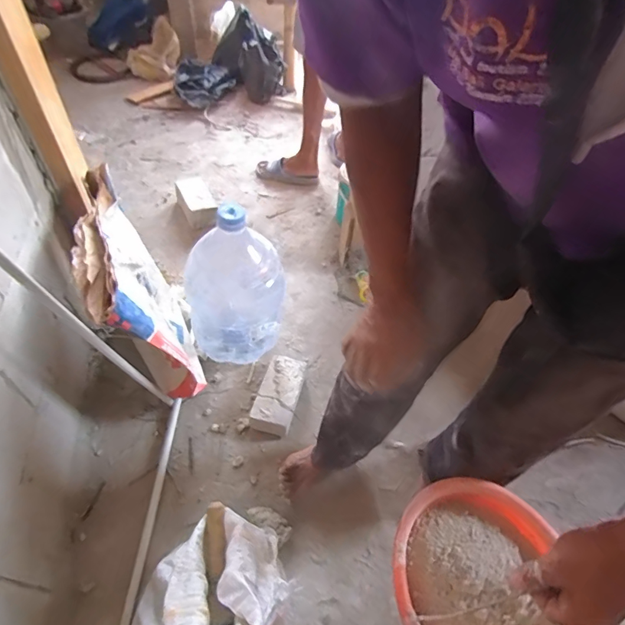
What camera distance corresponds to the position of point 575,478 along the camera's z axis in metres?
1.041

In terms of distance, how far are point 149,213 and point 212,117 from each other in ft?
2.035

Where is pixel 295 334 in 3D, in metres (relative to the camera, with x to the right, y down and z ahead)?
(-0.045, 0.060, 1.130)

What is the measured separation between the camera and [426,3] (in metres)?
0.235

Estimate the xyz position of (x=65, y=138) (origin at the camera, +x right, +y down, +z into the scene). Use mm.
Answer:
(-543, -382, 942)

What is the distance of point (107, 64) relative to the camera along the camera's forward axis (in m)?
1.947

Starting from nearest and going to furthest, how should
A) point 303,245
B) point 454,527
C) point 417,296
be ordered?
point 417,296
point 454,527
point 303,245

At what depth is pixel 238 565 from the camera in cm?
66.0

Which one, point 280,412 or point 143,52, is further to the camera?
point 143,52

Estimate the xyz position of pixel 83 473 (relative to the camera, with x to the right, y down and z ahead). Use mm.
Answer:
(-499, 351, 929)

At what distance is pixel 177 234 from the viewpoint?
145.7 centimetres

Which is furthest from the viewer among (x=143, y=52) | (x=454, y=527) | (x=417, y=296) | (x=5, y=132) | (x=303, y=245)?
(x=143, y=52)

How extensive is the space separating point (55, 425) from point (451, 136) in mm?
951

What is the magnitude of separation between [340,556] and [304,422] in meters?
0.293

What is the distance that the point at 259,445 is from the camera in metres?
1.000

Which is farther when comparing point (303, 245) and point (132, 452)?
point (303, 245)

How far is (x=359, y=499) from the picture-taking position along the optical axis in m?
0.994

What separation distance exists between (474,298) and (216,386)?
71.8 centimetres

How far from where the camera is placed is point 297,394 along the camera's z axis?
1.067 meters

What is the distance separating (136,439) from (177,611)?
1.537 feet

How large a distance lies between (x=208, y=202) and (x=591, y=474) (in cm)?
140.1

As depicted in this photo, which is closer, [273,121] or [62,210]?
[62,210]

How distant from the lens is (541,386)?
526mm
